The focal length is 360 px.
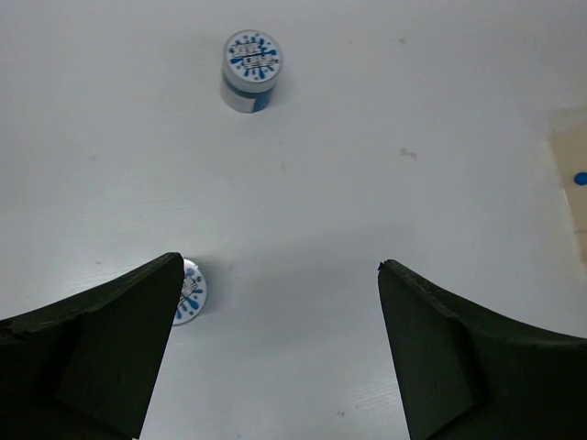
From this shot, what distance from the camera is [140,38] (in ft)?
1.39

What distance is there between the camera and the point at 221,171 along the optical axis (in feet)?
1.39

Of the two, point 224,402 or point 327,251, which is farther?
point 327,251

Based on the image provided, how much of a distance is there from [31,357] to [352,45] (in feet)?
1.71

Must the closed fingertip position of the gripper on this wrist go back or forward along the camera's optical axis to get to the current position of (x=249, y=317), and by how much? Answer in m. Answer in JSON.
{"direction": "forward", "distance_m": 0.258}

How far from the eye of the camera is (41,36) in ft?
1.31

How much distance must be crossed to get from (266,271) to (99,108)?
265 millimetres

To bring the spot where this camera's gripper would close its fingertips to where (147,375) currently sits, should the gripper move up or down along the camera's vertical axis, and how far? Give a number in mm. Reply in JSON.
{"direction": "down", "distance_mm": 33}

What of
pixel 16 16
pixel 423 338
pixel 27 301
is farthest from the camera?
pixel 16 16

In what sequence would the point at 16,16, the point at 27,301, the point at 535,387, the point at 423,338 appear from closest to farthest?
the point at 535,387
the point at 423,338
the point at 27,301
the point at 16,16

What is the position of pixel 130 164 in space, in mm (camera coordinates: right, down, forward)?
(-183, -66, 402)

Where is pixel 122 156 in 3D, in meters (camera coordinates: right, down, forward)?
(-0.192, -0.075, 0.401)

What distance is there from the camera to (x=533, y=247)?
1.675 ft

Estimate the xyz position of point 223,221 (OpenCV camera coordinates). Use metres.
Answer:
(-0.081, -0.002, 0.416)

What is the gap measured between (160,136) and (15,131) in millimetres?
148

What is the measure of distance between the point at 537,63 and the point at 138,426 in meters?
0.70

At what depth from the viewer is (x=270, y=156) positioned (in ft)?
1.45

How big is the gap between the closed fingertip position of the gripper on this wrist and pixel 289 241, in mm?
282

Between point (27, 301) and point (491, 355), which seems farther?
point (27, 301)

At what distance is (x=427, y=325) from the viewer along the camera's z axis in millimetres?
94

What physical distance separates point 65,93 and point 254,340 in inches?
13.70

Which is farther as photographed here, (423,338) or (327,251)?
(327,251)

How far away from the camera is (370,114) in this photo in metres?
0.48

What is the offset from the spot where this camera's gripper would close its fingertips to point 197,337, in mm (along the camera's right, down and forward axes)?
(-99, 108, 243)

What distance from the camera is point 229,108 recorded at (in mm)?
438

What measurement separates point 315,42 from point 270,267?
0.30 meters

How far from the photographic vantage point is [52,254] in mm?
371
